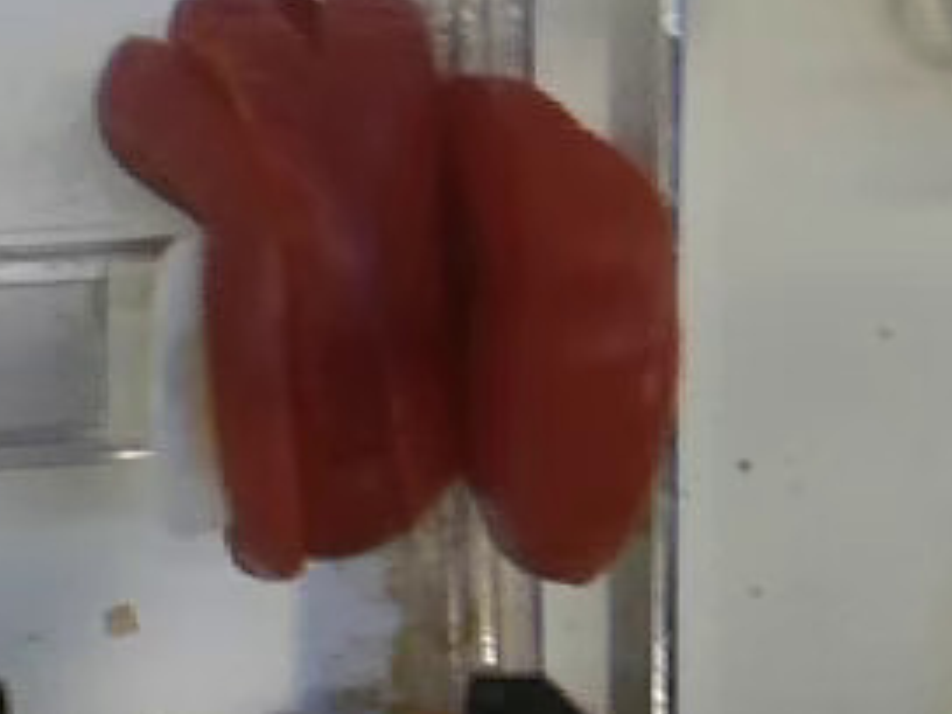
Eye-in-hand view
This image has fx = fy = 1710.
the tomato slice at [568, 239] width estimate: 2.6 centimetres
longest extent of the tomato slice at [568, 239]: 5.8 centimetres
